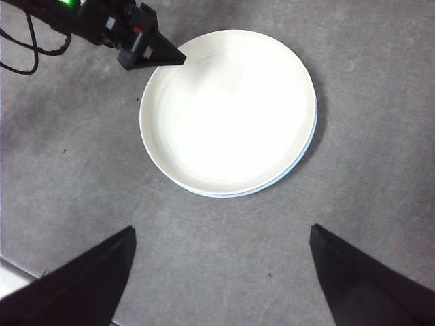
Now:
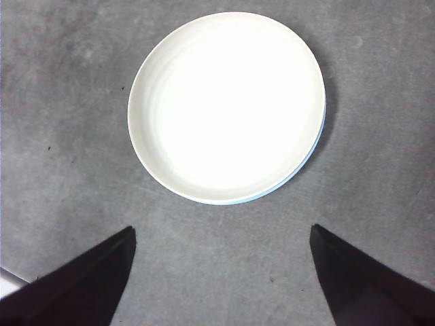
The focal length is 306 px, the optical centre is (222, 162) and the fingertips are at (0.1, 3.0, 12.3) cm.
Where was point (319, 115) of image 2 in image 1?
[309, 123]
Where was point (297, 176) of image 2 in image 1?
[294, 181]
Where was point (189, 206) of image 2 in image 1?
[195, 206]
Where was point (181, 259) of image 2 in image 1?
[185, 255]
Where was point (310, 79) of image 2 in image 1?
[303, 91]
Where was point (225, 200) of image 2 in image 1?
[231, 192]
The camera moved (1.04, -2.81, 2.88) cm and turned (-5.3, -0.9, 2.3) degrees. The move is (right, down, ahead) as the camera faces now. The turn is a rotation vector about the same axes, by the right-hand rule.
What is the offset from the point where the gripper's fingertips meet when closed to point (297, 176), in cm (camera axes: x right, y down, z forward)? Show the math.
Match in image 1: (294, 181)
Lens distortion: small
With the camera's turn undone = (294, 181) rotated by (5.3, 0.9, -2.3) degrees = (299, 150)
Disparity in y = 150 − 176 = -26 px
Pixels from centre = 150 − 162 = -12 px
Depth = (focal length × move down − pixels from centre × move ahead) ÷ disparity = (306 × (-2.81) − (-12) × 2.88) ÷ (-26) = (-859.86 − (-34.56)) ÷ (-26) = -825.3 ÷ (-26) = 31.7 cm
Right of the camera = (x − centre x) × depth ÷ focal length = (297 − 222) × 31.7 ÷ 306 = 7.8 cm
Down from the camera = (y − centre y) × depth ÷ focal length = (176 − 162) × 31.7 ÷ 306 = 1.5 cm
From the fingertips = (right, down, depth) − fingertips = (7.8, 1.5, 31.7) − (0.1, 3.0, 12.3) = (7.7, -1.5, 19.4) cm
Between the fingers? no
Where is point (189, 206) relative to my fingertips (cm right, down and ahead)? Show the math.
Match in image 1: (195, 206)
Lens distortion: small
With the camera's turn undone = (195, 206) rotated by (5.3, 0.9, -2.3) degrees = (201, 178)
Disparity in y = 178 − 206 = -28 px
Pixels from centre = 178 − 162 = 16 px
Depth = (focal length × move down − pixels from centre × move ahead) ÷ disparity = (306 × (-2.81) − 16 × 2.88) ÷ (-28) = (-859.86 − 46.08) ÷ (-28) = -905.94 ÷ (-28) = 32.4 cm
Right of the camera = (x − centre x) × depth ÷ focal length = (189 − 222) × 32.4 ÷ 306 = -3.5 cm
Down from the camera = (y − centre y) × depth ÷ focal length = (206 − 162) × 32.4 ÷ 306 = 4.7 cm
From the fingertips = (right, down, depth) − fingertips = (-3.5, 4.7, 32.4) − (0.1, 3.0, 12.3) = (-3.6, 1.7, 20.1) cm
Between the fingers? no
